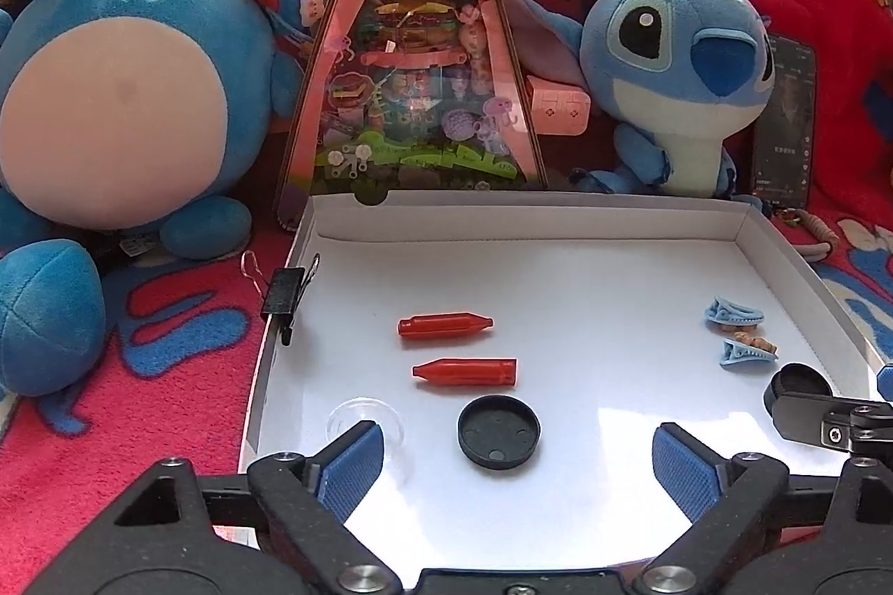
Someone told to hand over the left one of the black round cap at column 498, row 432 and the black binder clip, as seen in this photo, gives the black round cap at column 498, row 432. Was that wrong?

yes

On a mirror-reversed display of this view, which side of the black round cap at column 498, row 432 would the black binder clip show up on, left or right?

right

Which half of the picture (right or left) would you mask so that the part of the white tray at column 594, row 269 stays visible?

left

